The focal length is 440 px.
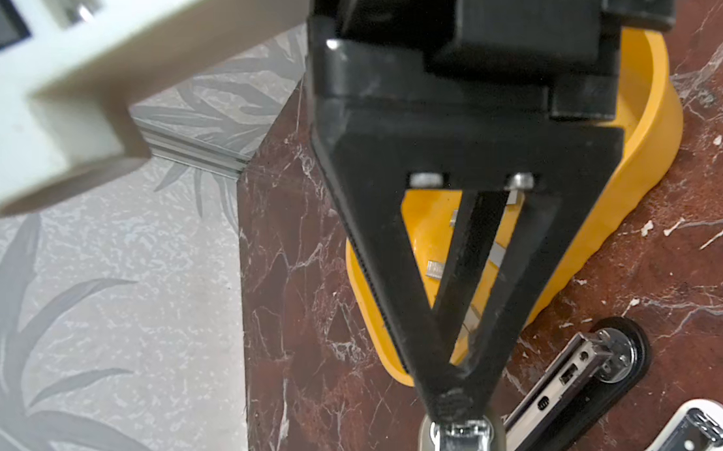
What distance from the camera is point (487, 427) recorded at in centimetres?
9.1

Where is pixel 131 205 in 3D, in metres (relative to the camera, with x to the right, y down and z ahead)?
(-0.336, -0.024, 0.777)

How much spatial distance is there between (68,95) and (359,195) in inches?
2.26

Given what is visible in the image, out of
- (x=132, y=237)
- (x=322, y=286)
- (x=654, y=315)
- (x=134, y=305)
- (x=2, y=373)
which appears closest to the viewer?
(x=654, y=315)

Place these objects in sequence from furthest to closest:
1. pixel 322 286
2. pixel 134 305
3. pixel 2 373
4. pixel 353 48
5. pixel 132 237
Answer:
1. pixel 132 237
2. pixel 134 305
3. pixel 2 373
4. pixel 322 286
5. pixel 353 48

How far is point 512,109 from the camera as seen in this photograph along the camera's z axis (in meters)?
0.086

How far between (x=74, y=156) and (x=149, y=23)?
0.088ft

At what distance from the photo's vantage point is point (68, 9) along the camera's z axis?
0.325ft

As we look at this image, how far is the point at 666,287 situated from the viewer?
0.685 ft

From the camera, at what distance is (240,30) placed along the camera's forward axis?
10.9 centimetres

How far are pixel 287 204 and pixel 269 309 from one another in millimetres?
137

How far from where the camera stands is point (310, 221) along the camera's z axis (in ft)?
1.918

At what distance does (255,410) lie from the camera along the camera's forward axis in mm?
605

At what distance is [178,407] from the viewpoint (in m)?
0.637

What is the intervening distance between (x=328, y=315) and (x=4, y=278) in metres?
0.406

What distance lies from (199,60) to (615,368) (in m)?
0.228

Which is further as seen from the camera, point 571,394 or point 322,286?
point 322,286

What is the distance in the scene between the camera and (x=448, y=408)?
10.6 centimetres

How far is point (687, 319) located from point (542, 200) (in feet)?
0.546

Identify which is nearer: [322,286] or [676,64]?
[676,64]

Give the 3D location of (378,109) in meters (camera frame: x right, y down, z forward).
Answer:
(0.004, -0.019, 0.082)

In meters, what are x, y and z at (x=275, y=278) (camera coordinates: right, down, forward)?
(-0.109, 0.070, 0.638)

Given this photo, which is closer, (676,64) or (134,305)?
(676,64)
